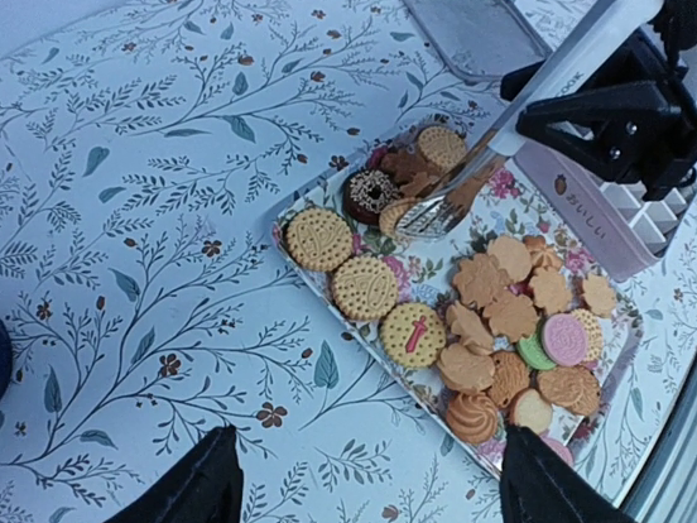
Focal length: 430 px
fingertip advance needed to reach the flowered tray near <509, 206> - 0.293 m
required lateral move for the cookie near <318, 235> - left
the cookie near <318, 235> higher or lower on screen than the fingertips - higher
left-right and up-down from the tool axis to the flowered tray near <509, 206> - 0.127 m to the right, then 0.055 m down
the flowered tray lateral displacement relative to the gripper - 0.127 m to the right
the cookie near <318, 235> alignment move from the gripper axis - 0.038 m to the left, then 0.048 m down
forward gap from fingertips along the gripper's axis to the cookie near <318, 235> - 0.217 m
